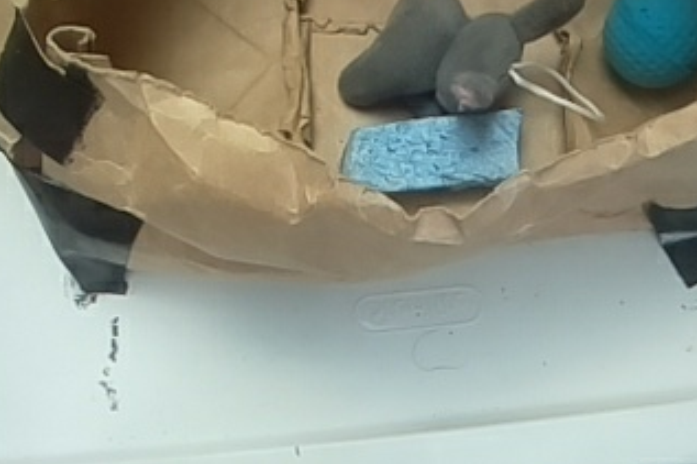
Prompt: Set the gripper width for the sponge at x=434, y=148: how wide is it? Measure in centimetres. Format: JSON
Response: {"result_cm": 2.9}

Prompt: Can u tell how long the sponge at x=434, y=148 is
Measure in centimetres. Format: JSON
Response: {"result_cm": 6.7}

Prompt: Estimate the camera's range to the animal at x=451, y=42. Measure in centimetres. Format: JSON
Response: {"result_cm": 26.0}

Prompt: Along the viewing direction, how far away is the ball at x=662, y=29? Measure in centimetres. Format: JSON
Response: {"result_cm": 25.8}

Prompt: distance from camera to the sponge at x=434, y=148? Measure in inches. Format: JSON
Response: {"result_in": 10.6}

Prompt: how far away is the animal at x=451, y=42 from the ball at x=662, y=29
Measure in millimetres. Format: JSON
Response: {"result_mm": 77}

